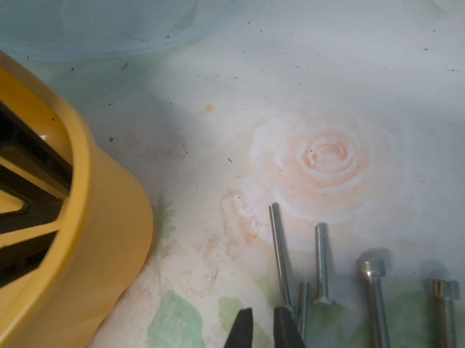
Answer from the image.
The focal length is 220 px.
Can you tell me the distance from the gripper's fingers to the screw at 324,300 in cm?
3.8
